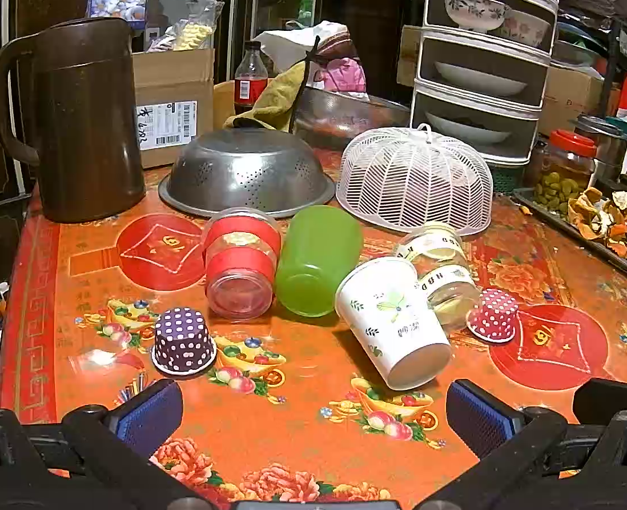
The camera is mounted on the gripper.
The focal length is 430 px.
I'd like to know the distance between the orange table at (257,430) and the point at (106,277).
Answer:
23.8 cm
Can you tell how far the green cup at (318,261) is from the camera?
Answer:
34.1 cm
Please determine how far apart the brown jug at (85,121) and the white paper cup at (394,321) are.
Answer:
43.3 cm
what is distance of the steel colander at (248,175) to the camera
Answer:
53.0 cm
